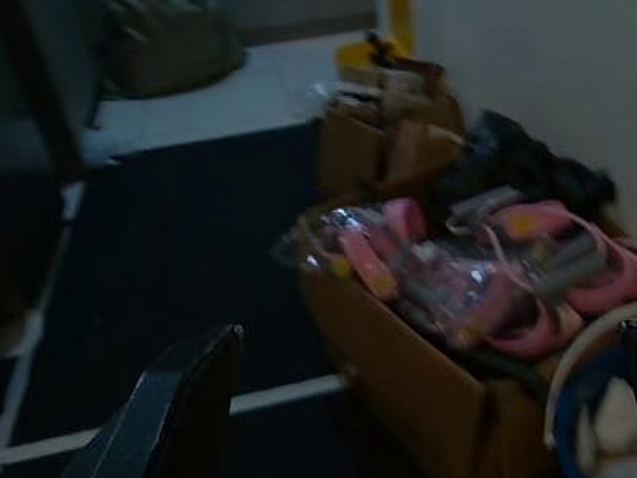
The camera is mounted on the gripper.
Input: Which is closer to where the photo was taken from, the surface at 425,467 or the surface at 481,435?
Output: the surface at 481,435
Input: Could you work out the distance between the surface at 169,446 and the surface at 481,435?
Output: 31.9 in
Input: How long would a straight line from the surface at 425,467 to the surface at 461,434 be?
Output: 7.4 in
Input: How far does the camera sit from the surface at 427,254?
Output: 38.6 in
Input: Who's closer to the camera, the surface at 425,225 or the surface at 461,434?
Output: the surface at 461,434
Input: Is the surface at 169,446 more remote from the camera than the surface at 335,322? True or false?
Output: false
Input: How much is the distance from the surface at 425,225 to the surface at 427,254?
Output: 4.2 in
